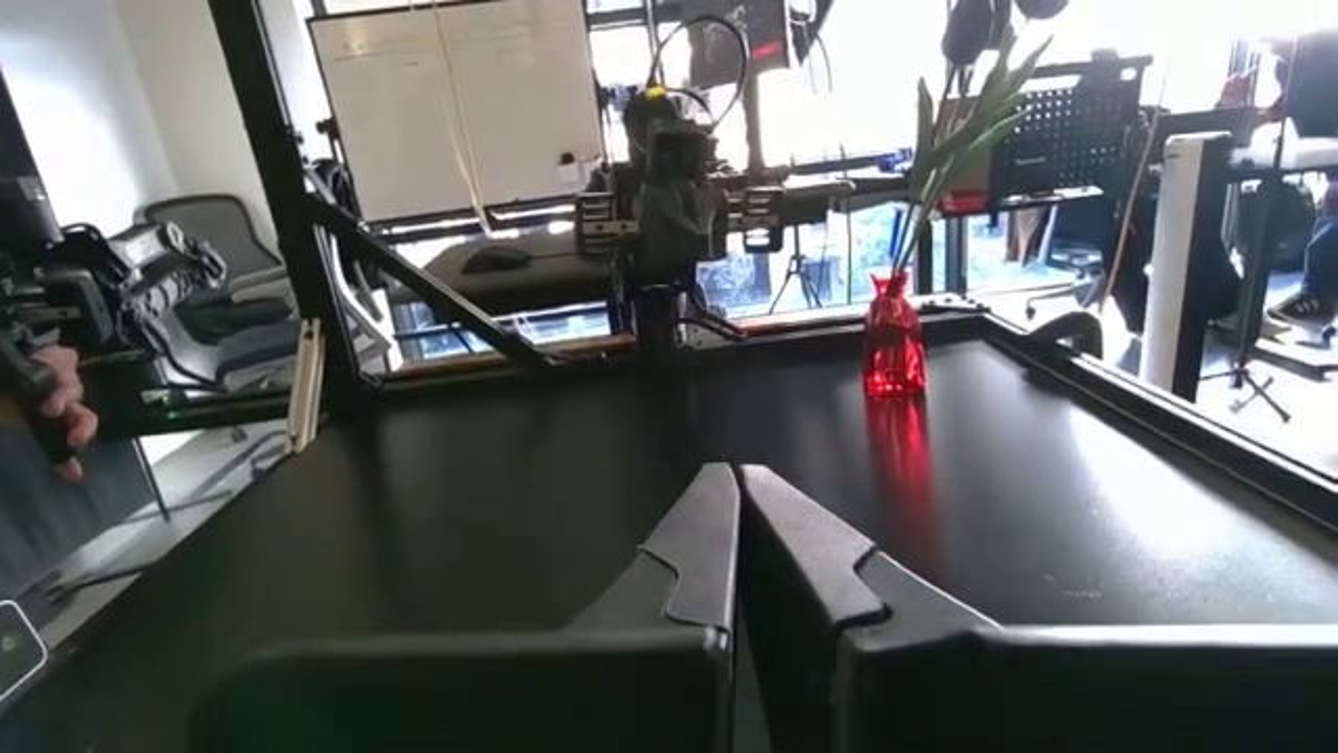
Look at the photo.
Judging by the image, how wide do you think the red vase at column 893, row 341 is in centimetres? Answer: 4.8 cm
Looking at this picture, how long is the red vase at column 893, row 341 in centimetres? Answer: 11.1 cm
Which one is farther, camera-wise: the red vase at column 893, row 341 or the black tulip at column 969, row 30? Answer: the red vase
